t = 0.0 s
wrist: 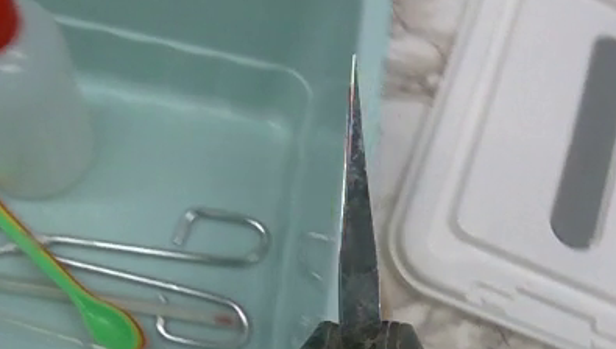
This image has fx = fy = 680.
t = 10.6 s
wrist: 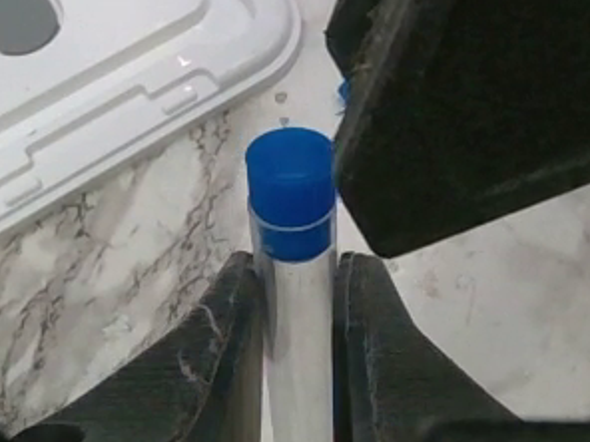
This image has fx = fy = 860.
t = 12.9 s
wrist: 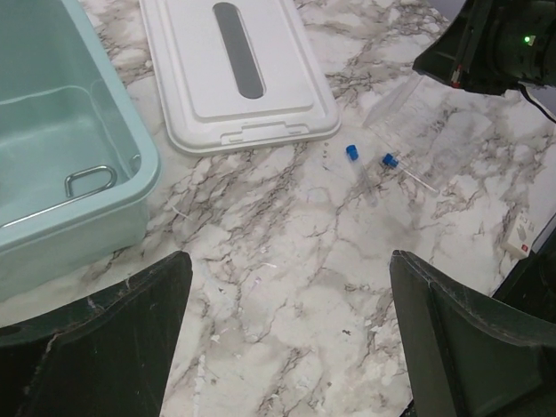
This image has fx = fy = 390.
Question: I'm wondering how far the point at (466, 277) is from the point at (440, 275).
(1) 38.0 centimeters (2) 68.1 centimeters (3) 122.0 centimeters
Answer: (1) 38.0 centimeters

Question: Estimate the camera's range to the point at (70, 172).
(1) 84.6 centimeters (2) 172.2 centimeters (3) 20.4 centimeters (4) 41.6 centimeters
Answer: (4) 41.6 centimeters

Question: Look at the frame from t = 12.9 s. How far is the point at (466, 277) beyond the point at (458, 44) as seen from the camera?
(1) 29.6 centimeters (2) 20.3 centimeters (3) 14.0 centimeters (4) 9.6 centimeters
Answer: (4) 9.6 centimeters

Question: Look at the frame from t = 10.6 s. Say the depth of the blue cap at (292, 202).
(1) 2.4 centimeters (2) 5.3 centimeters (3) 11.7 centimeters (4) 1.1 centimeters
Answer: (3) 11.7 centimeters

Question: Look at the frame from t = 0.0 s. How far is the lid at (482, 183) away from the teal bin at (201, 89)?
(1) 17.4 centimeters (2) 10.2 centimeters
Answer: (1) 17.4 centimeters

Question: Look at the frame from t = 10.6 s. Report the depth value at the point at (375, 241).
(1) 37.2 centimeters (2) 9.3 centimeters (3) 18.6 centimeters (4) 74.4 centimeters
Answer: (2) 9.3 centimeters

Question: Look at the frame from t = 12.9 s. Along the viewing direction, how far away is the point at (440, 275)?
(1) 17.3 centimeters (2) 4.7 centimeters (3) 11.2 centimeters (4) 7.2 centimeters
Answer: (3) 11.2 centimeters

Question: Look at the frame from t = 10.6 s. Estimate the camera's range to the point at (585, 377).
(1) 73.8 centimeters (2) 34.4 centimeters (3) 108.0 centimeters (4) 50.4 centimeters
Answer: (2) 34.4 centimeters

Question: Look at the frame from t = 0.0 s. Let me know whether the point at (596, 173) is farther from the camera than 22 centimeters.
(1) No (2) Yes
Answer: (2) Yes

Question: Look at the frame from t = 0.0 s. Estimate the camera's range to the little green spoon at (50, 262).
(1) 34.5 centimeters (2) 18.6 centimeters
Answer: (1) 34.5 centimeters

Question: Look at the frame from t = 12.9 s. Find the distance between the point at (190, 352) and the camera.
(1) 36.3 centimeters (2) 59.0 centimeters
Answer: (1) 36.3 centimeters

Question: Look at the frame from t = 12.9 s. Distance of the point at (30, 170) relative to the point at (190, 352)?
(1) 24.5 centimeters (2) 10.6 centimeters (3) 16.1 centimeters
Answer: (1) 24.5 centimeters

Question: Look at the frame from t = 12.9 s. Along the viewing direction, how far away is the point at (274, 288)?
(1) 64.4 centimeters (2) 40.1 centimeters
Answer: (2) 40.1 centimeters

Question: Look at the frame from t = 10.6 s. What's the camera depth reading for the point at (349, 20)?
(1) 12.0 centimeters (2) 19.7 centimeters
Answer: (1) 12.0 centimeters

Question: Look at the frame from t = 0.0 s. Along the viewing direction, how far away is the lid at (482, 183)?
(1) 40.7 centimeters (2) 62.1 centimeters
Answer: (1) 40.7 centimeters

